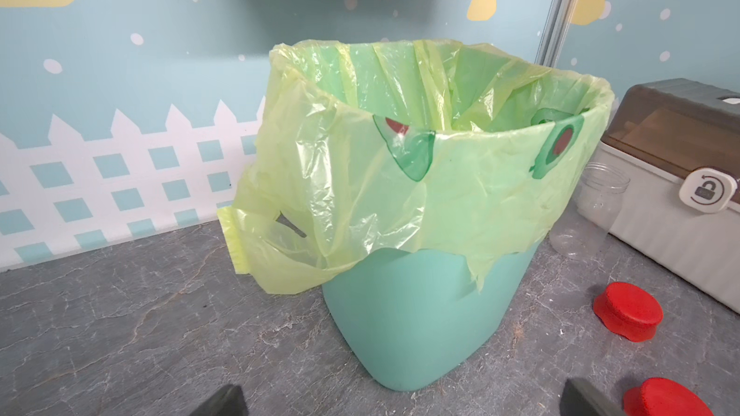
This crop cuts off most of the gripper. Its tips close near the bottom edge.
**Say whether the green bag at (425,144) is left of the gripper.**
no

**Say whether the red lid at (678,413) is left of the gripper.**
no

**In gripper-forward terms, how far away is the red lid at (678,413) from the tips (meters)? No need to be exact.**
roughly 0.12 meters

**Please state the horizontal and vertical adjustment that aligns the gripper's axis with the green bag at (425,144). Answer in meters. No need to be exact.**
right by 0.01 meters; up by 0.06 meters

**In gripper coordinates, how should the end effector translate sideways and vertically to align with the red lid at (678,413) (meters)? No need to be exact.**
right by 0.26 meters; down by 0.19 meters

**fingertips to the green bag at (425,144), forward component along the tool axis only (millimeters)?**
roughly 76 millimeters

